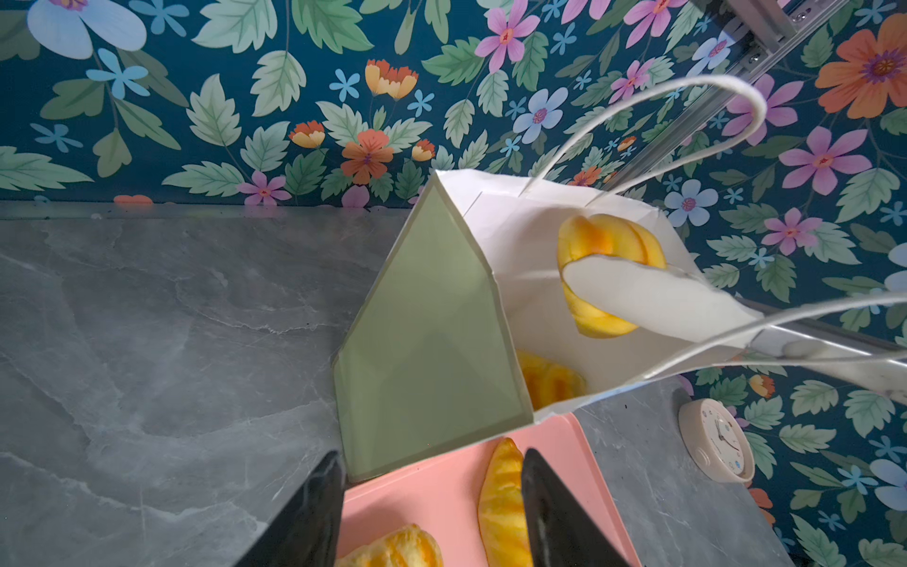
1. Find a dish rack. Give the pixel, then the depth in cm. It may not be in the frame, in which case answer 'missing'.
missing
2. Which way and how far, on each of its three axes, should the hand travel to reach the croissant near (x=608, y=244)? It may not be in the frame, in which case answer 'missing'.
9.9 centimetres to the right, 2.8 centimetres up, 10.5 centimetres forward
